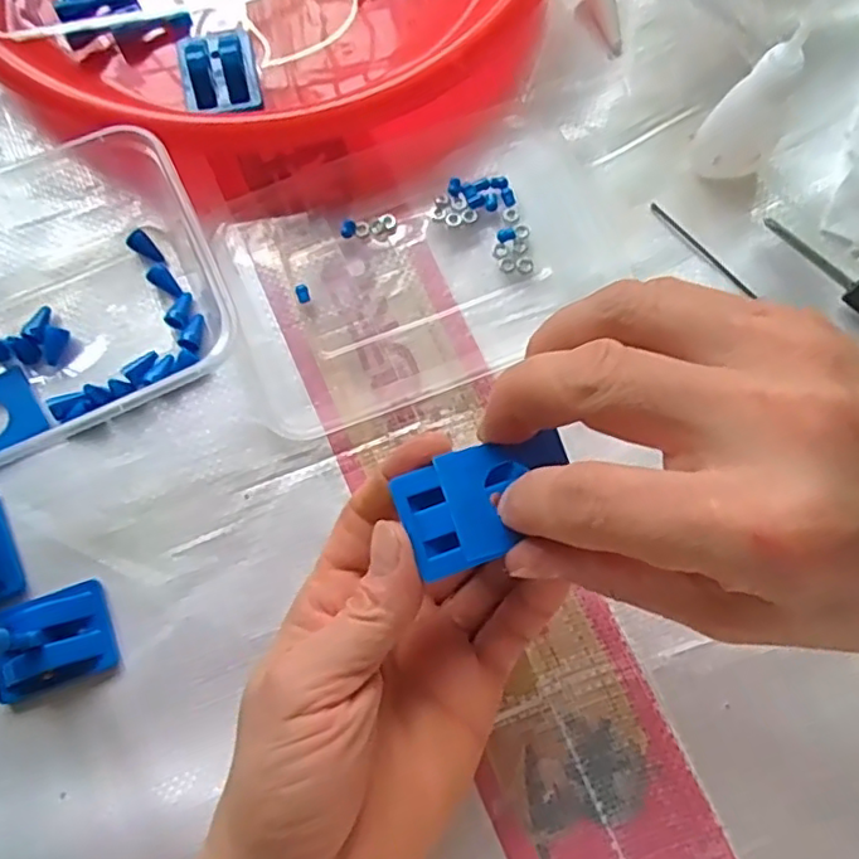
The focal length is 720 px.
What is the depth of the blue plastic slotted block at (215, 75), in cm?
33.7
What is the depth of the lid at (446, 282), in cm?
31.7
